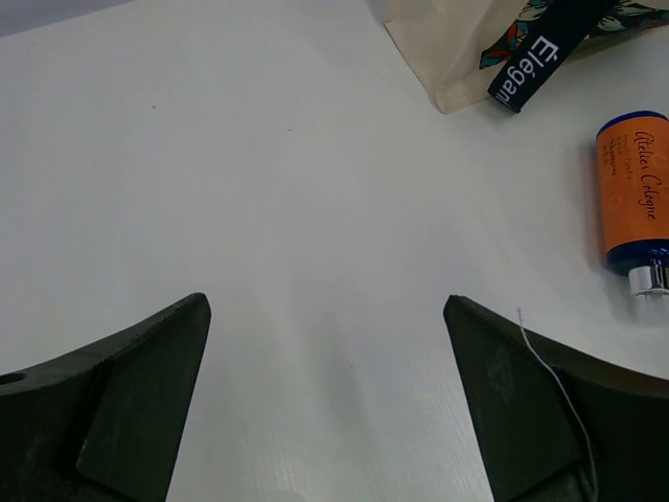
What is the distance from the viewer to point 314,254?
37.7 centimetres

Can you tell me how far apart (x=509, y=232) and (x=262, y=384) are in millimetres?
256

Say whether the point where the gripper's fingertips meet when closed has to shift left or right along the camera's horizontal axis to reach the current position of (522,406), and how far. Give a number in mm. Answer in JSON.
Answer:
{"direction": "right", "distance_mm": 44}

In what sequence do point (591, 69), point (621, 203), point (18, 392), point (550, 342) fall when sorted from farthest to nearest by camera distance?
1. point (591, 69)
2. point (621, 203)
3. point (550, 342)
4. point (18, 392)

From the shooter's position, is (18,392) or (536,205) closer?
(18,392)

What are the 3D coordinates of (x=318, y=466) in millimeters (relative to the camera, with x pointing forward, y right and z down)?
(312, -14, 163)

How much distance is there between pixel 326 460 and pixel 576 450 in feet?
0.908

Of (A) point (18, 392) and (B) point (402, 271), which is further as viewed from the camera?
(B) point (402, 271)

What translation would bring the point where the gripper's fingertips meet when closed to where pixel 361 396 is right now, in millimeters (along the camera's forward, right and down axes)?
(179, 22, 95)

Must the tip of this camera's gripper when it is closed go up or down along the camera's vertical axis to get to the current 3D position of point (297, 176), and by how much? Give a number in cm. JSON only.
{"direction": "up", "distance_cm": 9.8}

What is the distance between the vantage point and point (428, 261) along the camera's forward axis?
36.7cm

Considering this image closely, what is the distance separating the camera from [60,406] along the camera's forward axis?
0.069 m

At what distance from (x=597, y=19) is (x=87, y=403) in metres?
0.370

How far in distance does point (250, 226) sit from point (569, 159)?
12.48 inches

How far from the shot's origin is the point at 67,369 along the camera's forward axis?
0.081m

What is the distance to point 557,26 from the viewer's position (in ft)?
1.002

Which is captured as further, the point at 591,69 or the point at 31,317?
the point at 591,69

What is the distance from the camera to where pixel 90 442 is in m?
0.078

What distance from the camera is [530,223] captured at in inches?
14.70

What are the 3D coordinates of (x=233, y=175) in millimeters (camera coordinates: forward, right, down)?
(415, -104, -81)

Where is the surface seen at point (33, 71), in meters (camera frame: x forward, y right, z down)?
(0.491, -0.368, -0.223)

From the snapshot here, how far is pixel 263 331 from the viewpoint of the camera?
1.162 feet

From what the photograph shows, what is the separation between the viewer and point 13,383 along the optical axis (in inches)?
2.82

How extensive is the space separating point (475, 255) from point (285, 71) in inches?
11.52

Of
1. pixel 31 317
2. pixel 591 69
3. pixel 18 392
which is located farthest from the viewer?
pixel 591 69

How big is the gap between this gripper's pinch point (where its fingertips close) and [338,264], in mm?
223

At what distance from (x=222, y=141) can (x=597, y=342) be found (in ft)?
1.309
